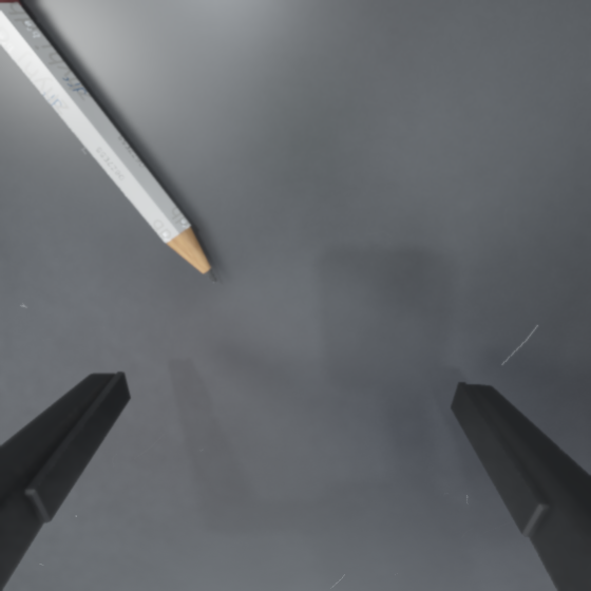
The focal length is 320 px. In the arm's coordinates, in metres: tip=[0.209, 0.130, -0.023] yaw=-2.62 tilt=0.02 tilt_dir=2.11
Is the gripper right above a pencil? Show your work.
Pencil: at (95, 131)
Going straight down, the gripper lands at: (293, 325)
Offset right in the image: about -0.051 m
Offset up in the image: about 0.062 m
Image right, in the arm's axes = (cos(yaw), sin(yaw)) = (cos(-2.62), sin(-2.62)) = (-0.867, -0.498)
Image up, in the arm's axes = (-sin(yaw), cos(yaw)) = (0.498, -0.867)
Move = offset right * image right + offset up * image up = -0.051 * (-0.867, -0.498) + 0.062 * (0.498, -0.867) = (0.075, -0.028) m
Target = tip + move = (0.209, 0.130) + (0.075, -0.028) = (0.284, 0.102) m
Length of the move = sqrt(0.075^2 + (-0.028)^2) = 0.080 m
Lined up (within 0.02 m)? 0.080 >= 0.02, so no
